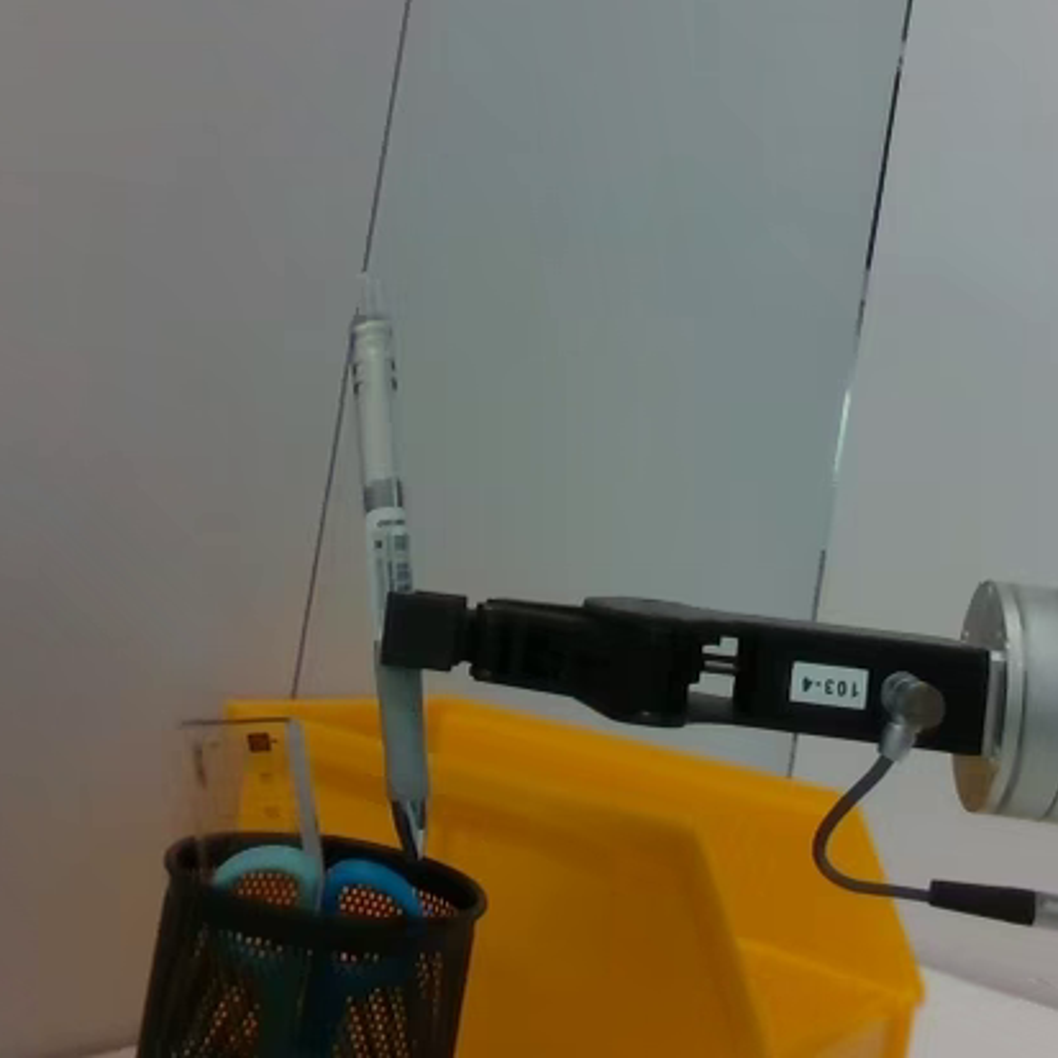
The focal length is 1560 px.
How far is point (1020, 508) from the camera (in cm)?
85.1
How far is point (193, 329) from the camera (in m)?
0.54
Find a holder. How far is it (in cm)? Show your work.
Location: (313, 967)
Edges: (168, 880), (474, 927)
Size in pixels = sqrt((474 - 168)^2 + (927 - 880)^2) = 310 px
Actual size ≈ 7.5 cm
Depth = focal length * actual size / size in pixels = 1560 * 7.5 / 310 = 37.7 cm
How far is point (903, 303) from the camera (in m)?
0.90
